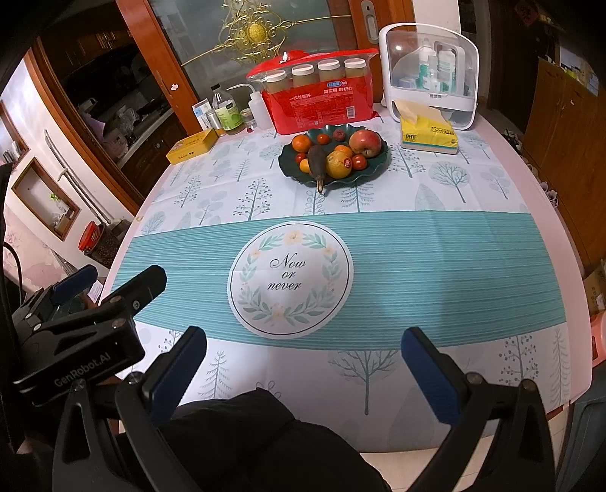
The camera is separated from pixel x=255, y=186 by 49.5 cm.
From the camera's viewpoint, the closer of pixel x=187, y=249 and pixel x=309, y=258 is pixel x=309, y=258.
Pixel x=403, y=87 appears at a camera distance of 40.8 cm.
